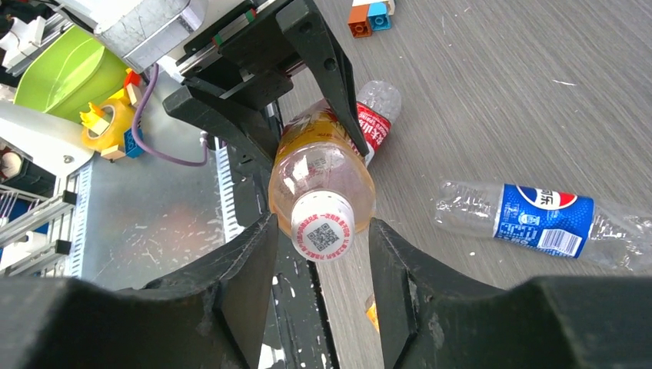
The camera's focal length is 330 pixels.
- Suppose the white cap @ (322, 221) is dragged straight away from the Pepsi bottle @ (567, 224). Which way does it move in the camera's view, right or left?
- Left
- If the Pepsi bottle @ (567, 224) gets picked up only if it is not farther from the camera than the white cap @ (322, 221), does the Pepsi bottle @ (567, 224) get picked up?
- No
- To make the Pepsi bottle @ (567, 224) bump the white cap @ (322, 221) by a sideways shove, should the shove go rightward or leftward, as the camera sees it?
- Leftward
